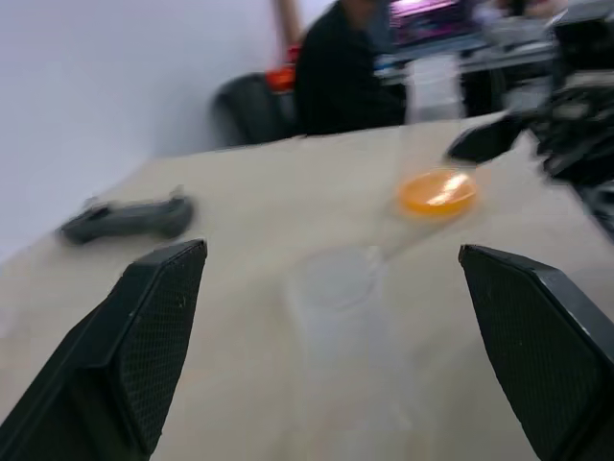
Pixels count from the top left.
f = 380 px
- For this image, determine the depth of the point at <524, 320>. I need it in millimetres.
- Looks like 73 millimetres.
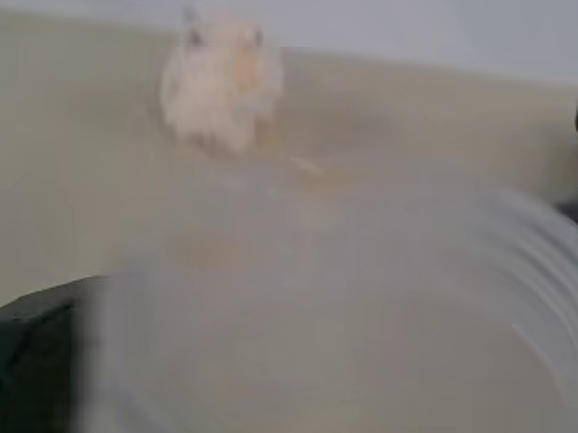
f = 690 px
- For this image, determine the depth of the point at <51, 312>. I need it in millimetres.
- Looks like 78 millimetres.
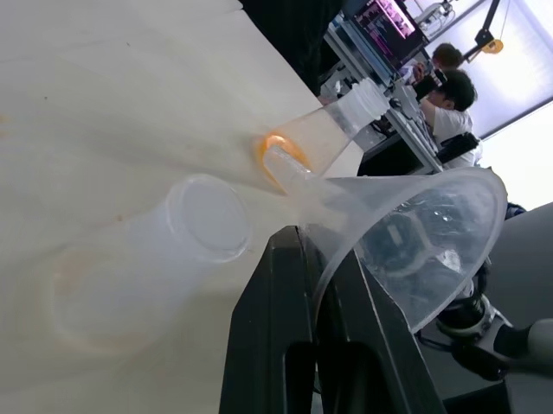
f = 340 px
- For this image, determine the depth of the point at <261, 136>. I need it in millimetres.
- Looks like 432 millimetres.
